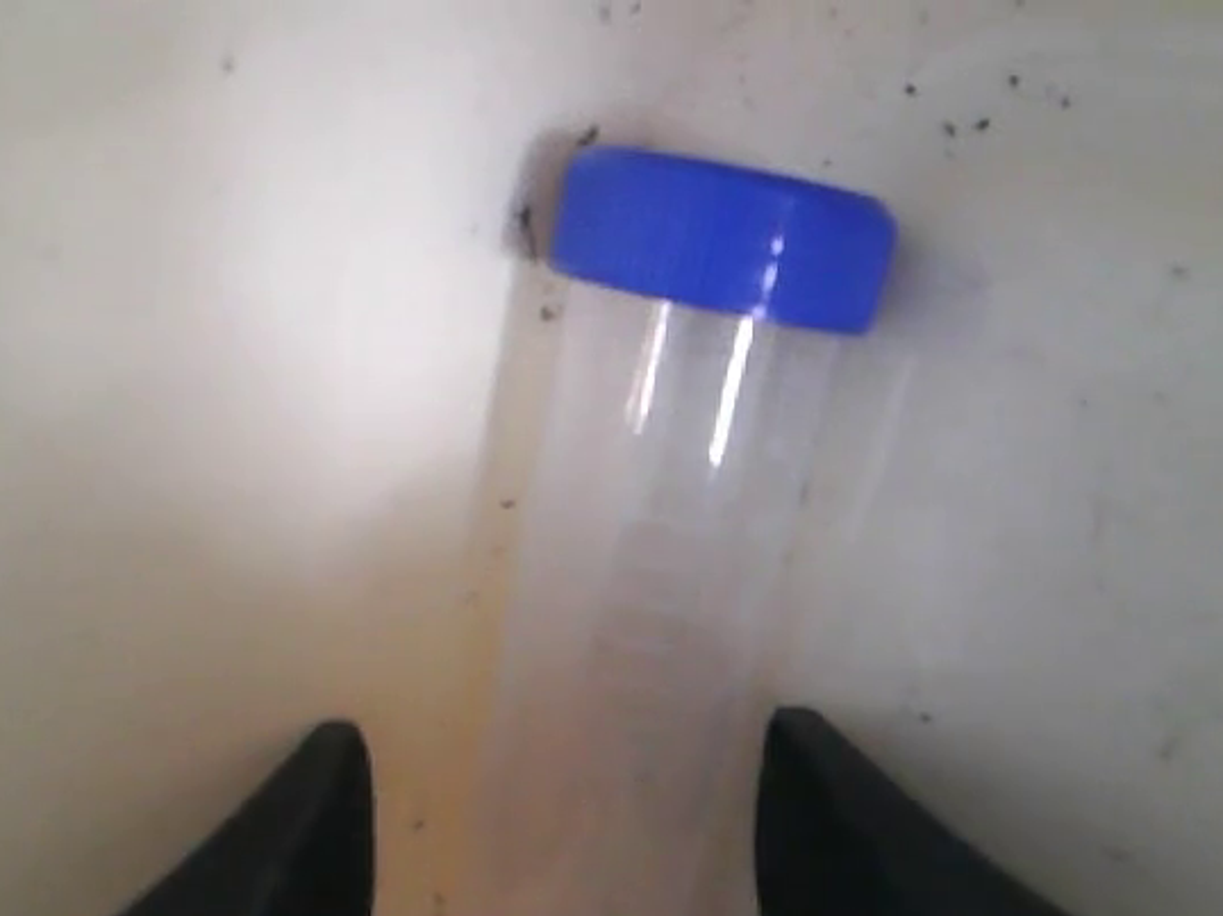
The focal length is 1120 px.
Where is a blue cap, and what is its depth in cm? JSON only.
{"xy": [717, 237], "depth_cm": 10.3}
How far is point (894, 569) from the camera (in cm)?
11.8
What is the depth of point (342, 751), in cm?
10.7
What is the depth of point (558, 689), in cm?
13.0
